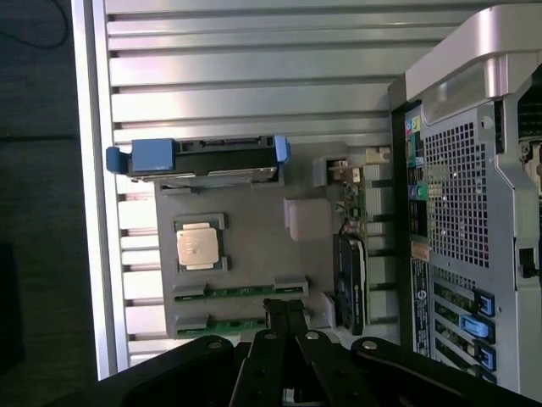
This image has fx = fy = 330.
- less depth (the spot at column 16, row 183 vs the ram at pixel column 237, row 291): the ram at pixel column 237, row 291
- est. distance the spot at column 283, row 207 to the ram at pixel column 237, row 291: 0.104 m
- measured depth of the spot at column 283, row 207: 0.373 m
- depth reading for the spot at column 209, row 286: 0.371 m
